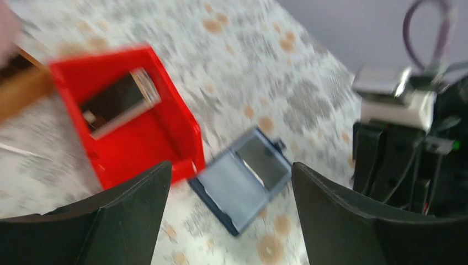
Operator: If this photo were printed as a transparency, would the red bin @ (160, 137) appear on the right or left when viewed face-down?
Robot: right
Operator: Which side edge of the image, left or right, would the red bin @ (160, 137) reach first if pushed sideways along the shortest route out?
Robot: left
